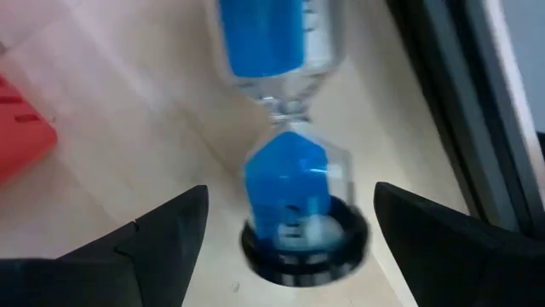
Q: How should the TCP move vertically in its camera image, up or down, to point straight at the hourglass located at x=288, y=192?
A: up
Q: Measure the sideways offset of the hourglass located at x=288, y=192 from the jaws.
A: left by 6 mm
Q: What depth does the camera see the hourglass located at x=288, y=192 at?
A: 81 mm
